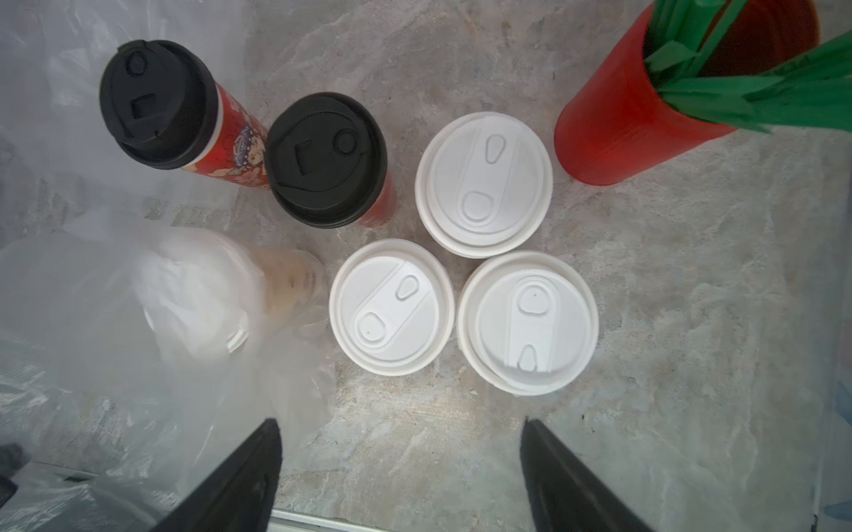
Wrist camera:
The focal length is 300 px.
If a flashlight at the black-lidded red cup at x=326, y=152 were aimed straight at the white lid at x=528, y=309, which way across the photo would its beam point, left or right?
right

Shifting the gripper to the camera's left: is that moving closer to the white lid?
no

Sweeping the gripper from the image's left edge toward its right edge, which object does it meet first, the white-lidded cup at x=483, y=185 or the black-lidded red cup at x=326, y=152?
the black-lidded red cup

With pixel rows counted downward from the top edge, which has the smaller row number, the black-lidded red cup at x=326, y=152 or the white lid?
the black-lidded red cup

In a NumPy image array indexed as img[row, col] with row 0 at the top, is the row index of the white-lidded cup at x=483, y=185 smaller than that of the white lid?
yes

